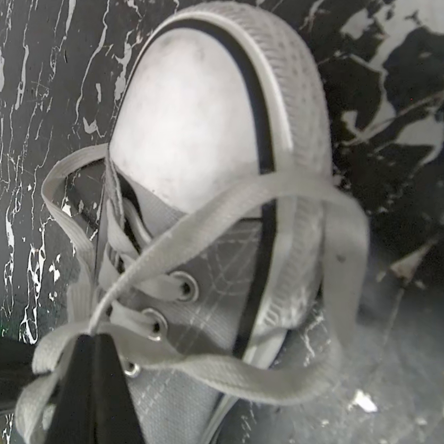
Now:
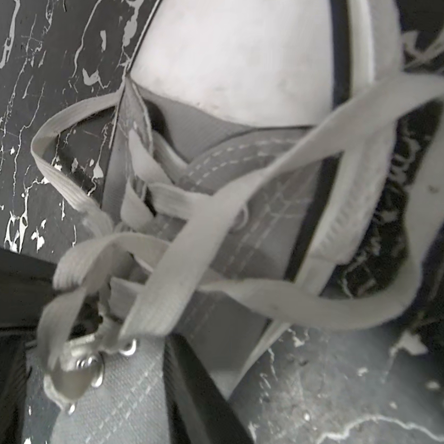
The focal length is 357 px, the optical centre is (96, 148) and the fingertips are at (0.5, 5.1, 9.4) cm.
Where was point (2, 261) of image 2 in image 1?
out of view
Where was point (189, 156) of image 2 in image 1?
[152, 232]
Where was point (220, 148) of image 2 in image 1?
[172, 232]
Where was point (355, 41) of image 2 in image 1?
[276, 144]
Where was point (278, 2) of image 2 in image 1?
[210, 109]
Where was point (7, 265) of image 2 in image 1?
out of view
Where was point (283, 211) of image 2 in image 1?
[227, 290]
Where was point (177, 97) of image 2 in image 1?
[138, 181]
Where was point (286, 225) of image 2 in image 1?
[232, 301]
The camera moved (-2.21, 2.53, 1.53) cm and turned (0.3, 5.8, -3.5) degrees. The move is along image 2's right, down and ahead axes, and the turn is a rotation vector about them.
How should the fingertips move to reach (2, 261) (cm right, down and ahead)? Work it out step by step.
Same point in image 1: out of view, so can't triangulate
Depth by eye ≈ 10.0 cm
Right of the camera ≈ -2.6 cm
Down from the camera ≈ 2.9 cm
Offset = (right, down, depth) - fingertips = (-2.6, 2.9, 10.0) - (0.5, 5.1, 9.4) = (-3.1, -2.2, 0.6) cm
Is that point where the fingertips would close? maybe
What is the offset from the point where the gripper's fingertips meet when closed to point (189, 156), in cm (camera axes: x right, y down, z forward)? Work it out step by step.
Same point in image 1: (152, 232)
Lens distortion: small
With the camera's turn undone = (152, 232) rotated by (-0.3, -5.8, 3.5) degrees = (110, 235)
Disparity in x = 110 - 189 = -79 px
Pixels from centre = 110 - 96 = 14 px
Depth = (focal length · move right - pixels from centre · move ahead) / disparity = (357 · (-2.21) - 14 · 1.53) / (-79) = (-788.97 - 21.42) / (-79) = -810.39 / (-79) = 10.3 cm
Right of the camera = (x - centre x) · depth / focal length = (189 - 96) · 10.3 / 357 = 2.7 cm
Down from the camera = (y - centre y) · depth / focal length = (156 - 148) · 10.3 / 357 = 0.2 cm
Offset = (right, down, depth) - fingertips = (2.7, 0.2, 10.3) - (0.5, 5.1, 9.4) = (2.2, -4.9, 0.9) cm
Is that point where the fingertips would close? no
